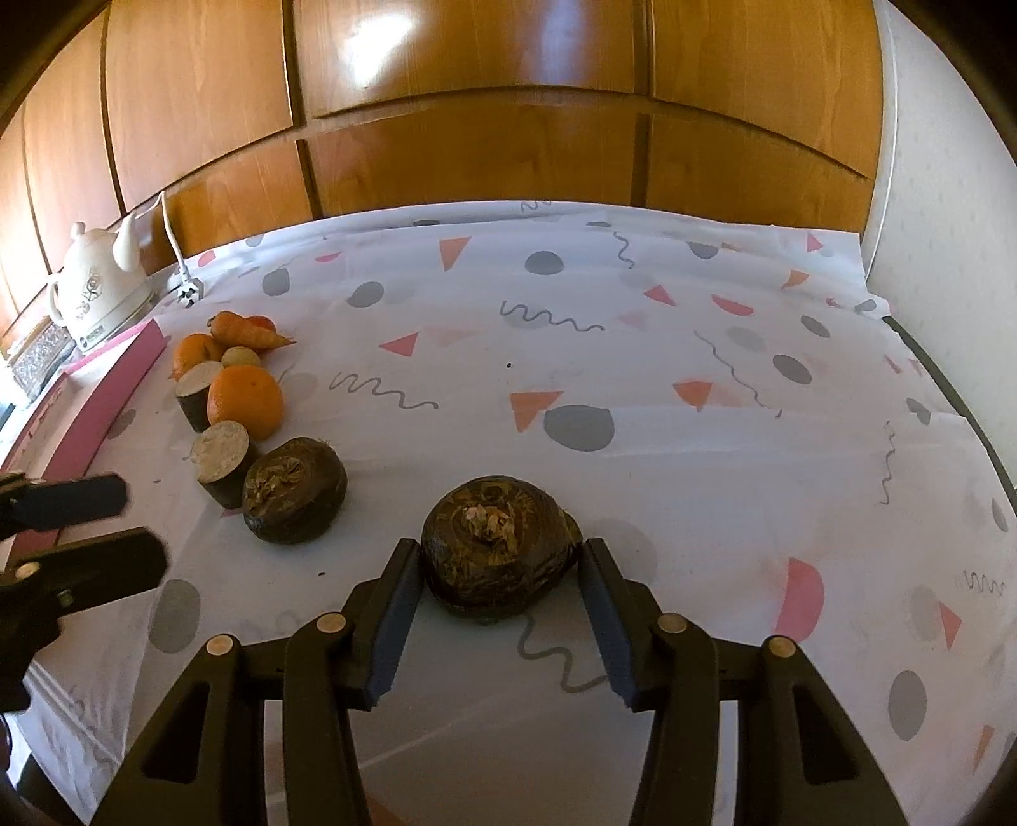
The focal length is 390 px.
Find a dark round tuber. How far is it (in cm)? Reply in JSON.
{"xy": [496, 547], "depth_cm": 10.0}
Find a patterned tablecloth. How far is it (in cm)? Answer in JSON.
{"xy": [636, 394], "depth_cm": 17.9}
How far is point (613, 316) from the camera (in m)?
0.232
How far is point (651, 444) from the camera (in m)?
0.156
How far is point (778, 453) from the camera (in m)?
0.147
